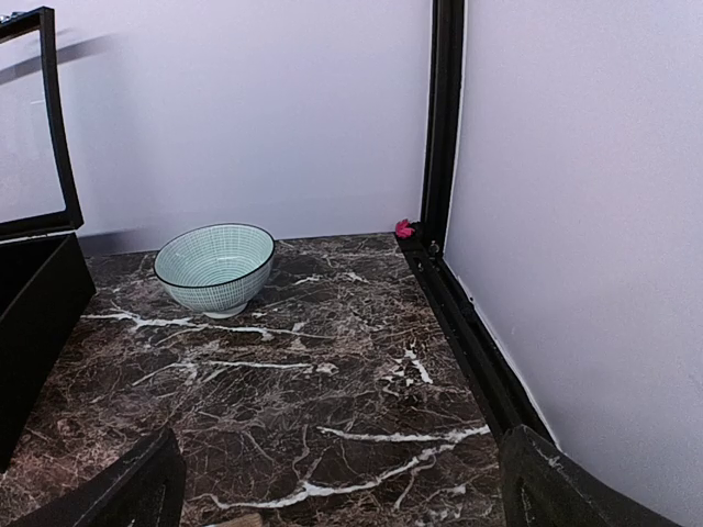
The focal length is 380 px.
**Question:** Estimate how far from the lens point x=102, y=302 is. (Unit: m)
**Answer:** Approximately 0.352 metres.

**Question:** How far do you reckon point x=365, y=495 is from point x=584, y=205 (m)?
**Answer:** Somewhere around 0.226 metres.

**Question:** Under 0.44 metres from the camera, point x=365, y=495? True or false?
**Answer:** true

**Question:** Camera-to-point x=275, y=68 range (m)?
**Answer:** 0.363 metres or so.

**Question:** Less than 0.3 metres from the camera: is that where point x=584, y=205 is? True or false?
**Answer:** true

